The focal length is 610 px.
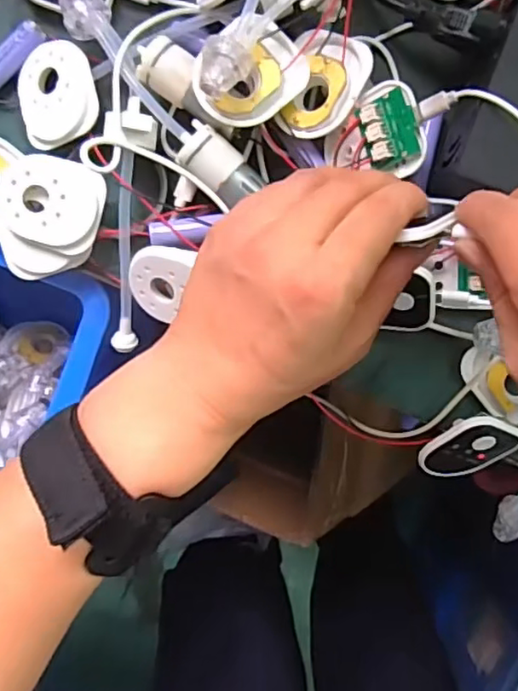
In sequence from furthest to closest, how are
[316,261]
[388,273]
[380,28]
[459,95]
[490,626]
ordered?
[490,626], [380,28], [459,95], [388,273], [316,261]

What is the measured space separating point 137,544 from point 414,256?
0.494ft

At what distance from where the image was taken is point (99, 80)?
32.9 cm

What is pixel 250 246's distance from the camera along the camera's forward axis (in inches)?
8.65

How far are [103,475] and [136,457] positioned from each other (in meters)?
0.013

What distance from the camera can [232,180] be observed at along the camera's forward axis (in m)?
0.316

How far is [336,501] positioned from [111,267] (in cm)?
36.4

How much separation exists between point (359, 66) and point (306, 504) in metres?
0.415

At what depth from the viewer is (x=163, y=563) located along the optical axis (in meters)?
1.149

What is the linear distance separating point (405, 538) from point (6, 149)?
910 millimetres

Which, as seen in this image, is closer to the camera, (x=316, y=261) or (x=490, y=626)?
(x=316, y=261)

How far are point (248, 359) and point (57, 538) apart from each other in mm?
86

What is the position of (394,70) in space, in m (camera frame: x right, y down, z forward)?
(0.078, -0.159, 0.332)

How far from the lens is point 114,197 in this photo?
33.8cm

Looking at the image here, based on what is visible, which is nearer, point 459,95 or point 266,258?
point 266,258

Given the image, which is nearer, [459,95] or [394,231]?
[394,231]

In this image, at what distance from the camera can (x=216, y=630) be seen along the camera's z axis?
715mm

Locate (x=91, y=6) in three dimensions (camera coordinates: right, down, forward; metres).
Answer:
(-0.088, -0.180, 0.315)

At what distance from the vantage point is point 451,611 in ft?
2.899

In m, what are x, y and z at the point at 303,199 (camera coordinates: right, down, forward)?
(0.017, -0.056, 0.228)

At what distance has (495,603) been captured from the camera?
0.824m

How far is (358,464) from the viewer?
0.625 meters

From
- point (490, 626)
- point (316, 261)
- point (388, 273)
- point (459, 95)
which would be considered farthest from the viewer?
point (490, 626)
